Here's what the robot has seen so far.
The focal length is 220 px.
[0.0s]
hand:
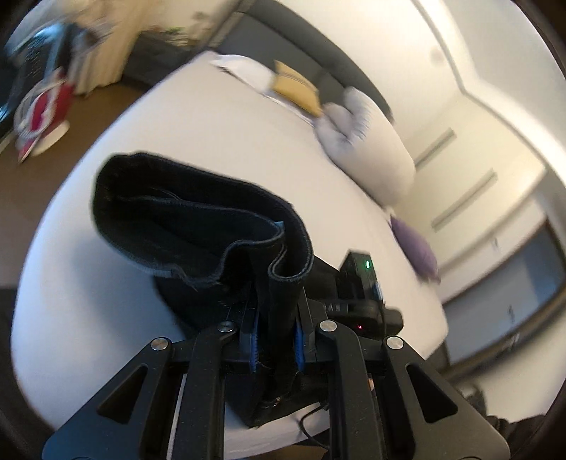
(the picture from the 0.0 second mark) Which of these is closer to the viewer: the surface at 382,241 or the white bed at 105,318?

The white bed at 105,318 is in front.

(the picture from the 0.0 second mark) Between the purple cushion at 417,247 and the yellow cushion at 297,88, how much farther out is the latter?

About 27.2 centimeters.

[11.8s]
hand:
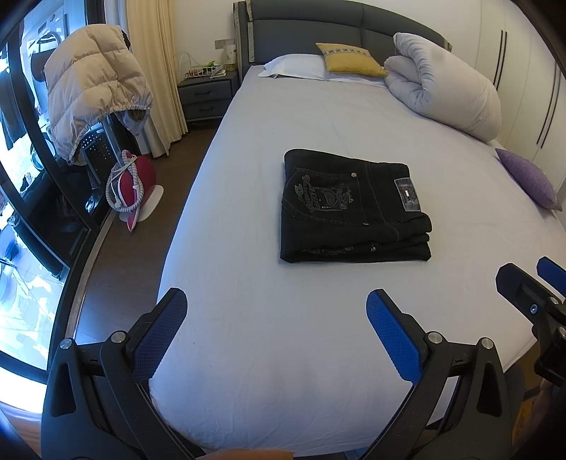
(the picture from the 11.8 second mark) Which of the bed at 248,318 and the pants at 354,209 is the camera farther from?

The pants lies farther out.

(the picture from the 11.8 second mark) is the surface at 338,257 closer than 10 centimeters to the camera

No

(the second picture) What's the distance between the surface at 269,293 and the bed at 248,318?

Around 4.2 centimeters, point to point.

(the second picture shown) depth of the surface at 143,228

That's 124.6 centimeters.

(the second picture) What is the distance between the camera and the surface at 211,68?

I'd estimate 154.8 centimeters.

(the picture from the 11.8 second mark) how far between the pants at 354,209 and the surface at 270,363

Close to 24.8 centimeters.

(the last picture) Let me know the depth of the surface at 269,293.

Close to 26.0 centimeters.

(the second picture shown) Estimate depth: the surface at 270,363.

20.5 centimeters from the camera.

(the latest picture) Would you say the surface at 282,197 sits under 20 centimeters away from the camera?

No

